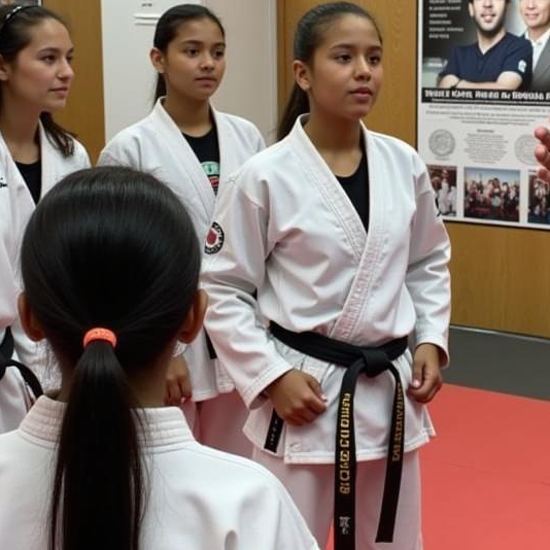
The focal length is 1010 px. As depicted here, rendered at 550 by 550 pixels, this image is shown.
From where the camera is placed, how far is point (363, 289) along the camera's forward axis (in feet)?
6.73

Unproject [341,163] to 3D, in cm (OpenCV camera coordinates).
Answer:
(14, -24, 219)

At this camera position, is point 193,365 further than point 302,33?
Yes

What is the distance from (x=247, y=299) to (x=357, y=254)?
9.8 inches

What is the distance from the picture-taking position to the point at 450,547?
2.97 metres

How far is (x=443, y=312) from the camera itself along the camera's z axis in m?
2.24

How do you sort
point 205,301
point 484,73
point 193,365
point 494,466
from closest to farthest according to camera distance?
point 205,301, point 193,365, point 494,466, point 484,73

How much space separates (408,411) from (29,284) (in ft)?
3.81

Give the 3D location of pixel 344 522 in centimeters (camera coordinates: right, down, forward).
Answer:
(14, 48, 202)

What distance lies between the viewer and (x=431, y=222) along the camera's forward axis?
2268mm

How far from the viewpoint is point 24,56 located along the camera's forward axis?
9.29 feet

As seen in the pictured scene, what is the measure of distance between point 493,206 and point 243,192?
3.13 m

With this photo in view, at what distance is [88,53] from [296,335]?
453 cm

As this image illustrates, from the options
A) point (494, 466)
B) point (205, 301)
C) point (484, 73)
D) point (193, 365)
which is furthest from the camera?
point (484, 73)

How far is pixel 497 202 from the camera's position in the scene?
5.00 m

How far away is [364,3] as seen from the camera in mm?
5200

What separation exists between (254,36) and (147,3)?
0.60 metres

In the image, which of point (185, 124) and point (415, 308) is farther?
point (185, 124)

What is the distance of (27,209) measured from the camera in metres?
2.21

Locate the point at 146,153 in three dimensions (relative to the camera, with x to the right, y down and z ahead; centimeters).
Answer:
(-37, -35, 293)

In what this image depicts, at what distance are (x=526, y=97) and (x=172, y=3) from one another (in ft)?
6.06

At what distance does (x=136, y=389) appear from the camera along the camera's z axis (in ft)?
3.79
